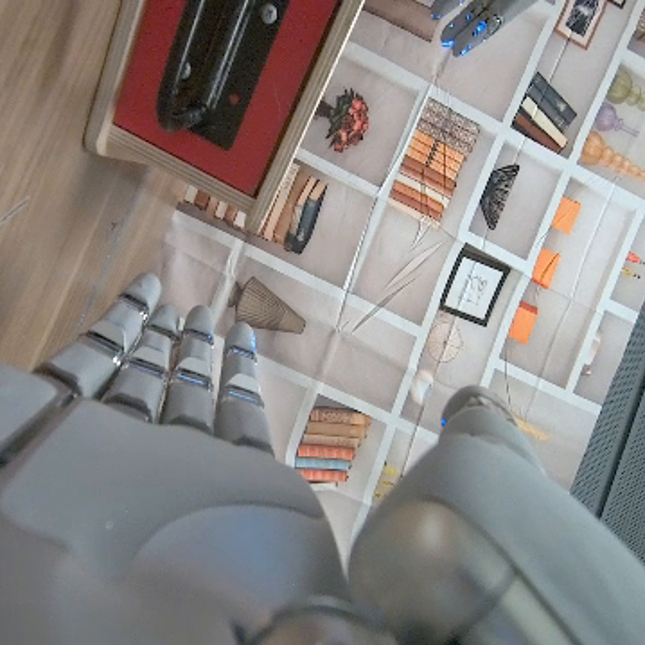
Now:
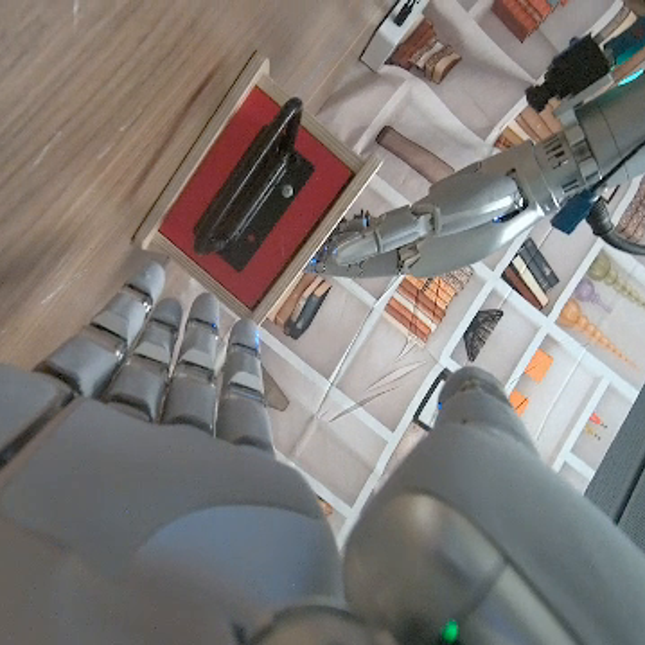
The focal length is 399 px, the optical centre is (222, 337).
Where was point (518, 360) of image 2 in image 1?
[542, 215]
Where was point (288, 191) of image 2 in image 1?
[270, 14]
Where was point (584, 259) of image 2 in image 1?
[602, 82]
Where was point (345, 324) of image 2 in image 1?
[350, 224]
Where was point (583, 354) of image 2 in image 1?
[612, 191]
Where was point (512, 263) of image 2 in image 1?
[522, 107]
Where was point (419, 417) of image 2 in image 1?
[446, 302]
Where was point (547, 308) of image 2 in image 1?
[566, 149]
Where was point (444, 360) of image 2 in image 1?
[463, 235]
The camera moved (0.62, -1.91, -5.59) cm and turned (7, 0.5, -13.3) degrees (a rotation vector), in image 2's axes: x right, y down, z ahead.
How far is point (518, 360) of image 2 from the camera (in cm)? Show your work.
Match in image 1: (542, 215)
Lens distortion: small, but non-square pixels can throw off triangulation
Depth by eye ≈ 79.1 cm
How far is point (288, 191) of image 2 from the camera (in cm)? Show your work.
Match in image 1: (270, 14)
Lens distortion: small, but non-square pixels can throw off triangulation
Depth by eye ≈ 25.7 cm
